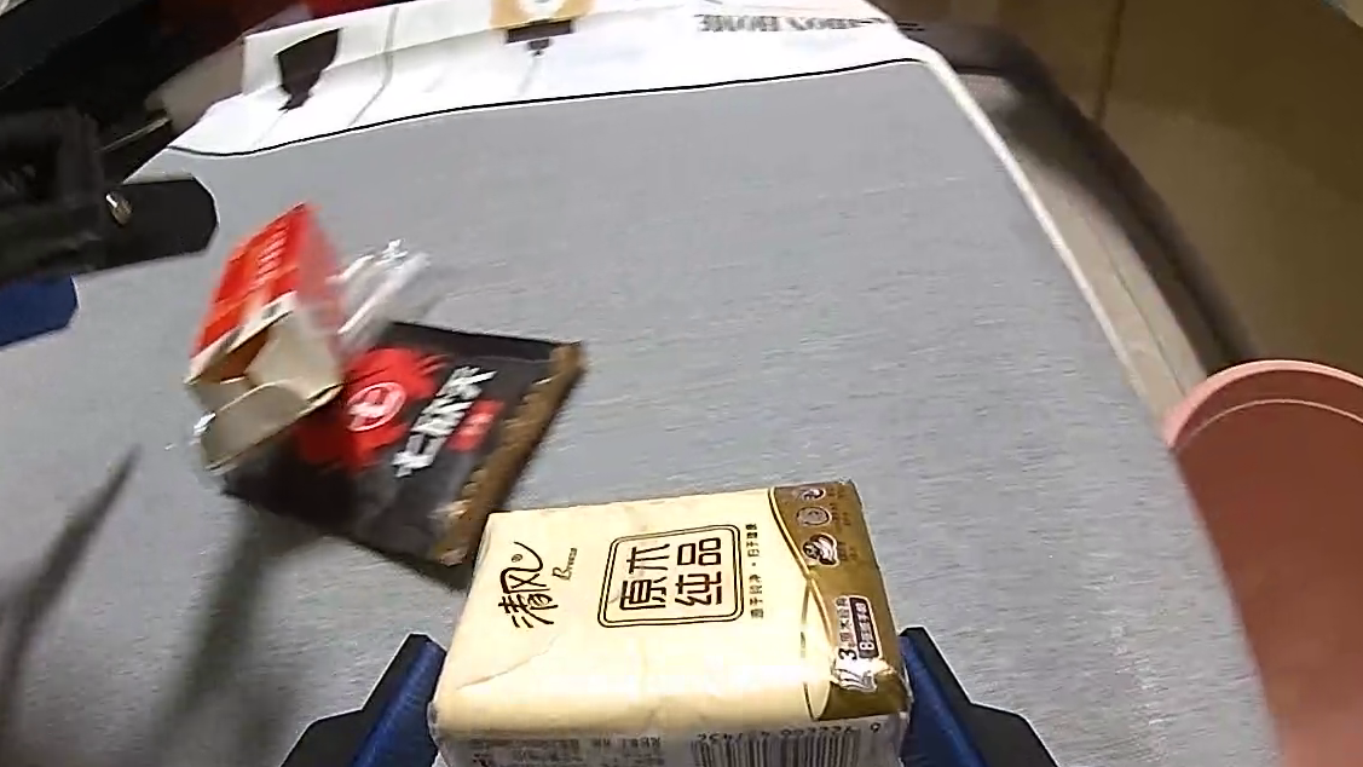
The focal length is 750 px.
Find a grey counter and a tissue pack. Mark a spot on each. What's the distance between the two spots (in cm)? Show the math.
Grey counter: at (787, 275), depth: about 21.4 cm
Tissue pack: at (675, 638), depth: about 10.7 cm
Difference in the image plane: about 8.8 cm
Depth difference = 21.4 - 10.7 = 10.7 cm
Straight-line distance = sqrt(difference in the image plane^2 + depth difference^2) = sqrt(8.8^2 + 10.7^2) = 13.9 cm
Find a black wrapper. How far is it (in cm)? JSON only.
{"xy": [449, 444], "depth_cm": 17.5}
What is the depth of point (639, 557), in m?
0.12
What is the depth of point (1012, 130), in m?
0.92
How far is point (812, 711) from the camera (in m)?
0.10
